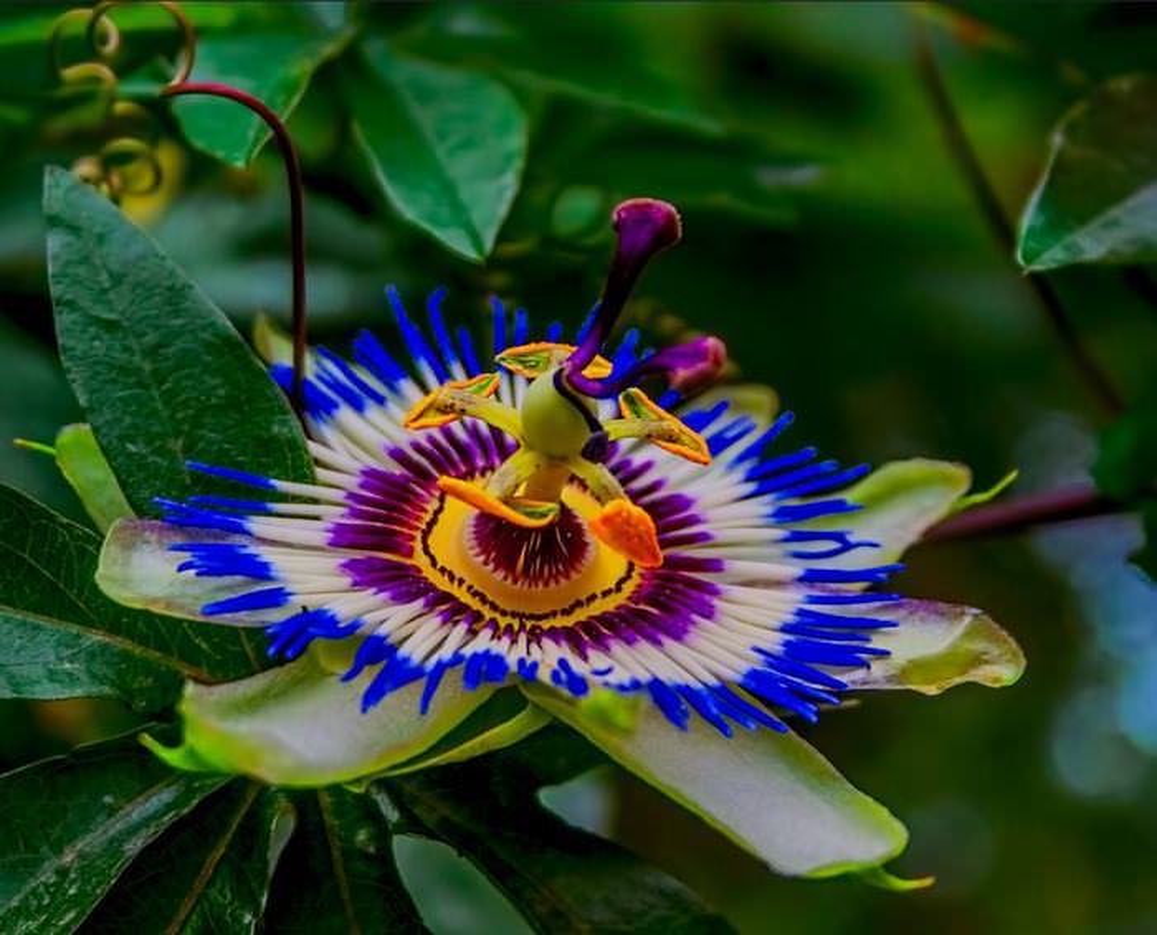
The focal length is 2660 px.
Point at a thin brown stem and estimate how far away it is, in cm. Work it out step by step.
Location: (1002, 220)
Edges: (913, 25), (1108, 412)
Size in pixels = √((1108 - 913)² + (412 - 25)²) = 433 px
Actual size ≈ 5.2 cm
Depth = focal length × actual size / size in pixels = 2660 × 5.2 / 433 = 31.9 cm
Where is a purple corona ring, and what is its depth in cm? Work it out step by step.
Location: (557, 524)
Edges: (161, 504), (895, 564)
Size in pixels = √((895 - 161)² + (564 - 504)²) = 736 px
Actual size ≈ 6.5 cm
Depth = focal length × actual size / size in pixels = 2660 × 6.5 / 736 = 23.5 cm
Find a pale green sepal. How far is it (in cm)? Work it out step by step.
Location: (751, 790)
Edges: (523, 688), (896, 853)
Size in pixels = √((896 - 523)² + (853 - 688)²) = 408 px
Actual size ≈ 3.2 cm
Depth = focal length × actual size / size in pixels = 2660 × 3.2 / 408 = 20.9 cm
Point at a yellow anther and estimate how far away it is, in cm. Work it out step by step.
Location: (501, 507)
Edges: (438, 484), (554, 519)
Size in pixels = √((554 - 438)² + (519 - 484)²) = 121 px
Actual size ≈ 1.0 cm
Depth = focal length × actual size / size in pixels = 2660 × 1.0 / 121 = 22.0 cm
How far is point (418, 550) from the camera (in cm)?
24.2
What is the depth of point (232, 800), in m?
0.219
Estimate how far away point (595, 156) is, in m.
0.310
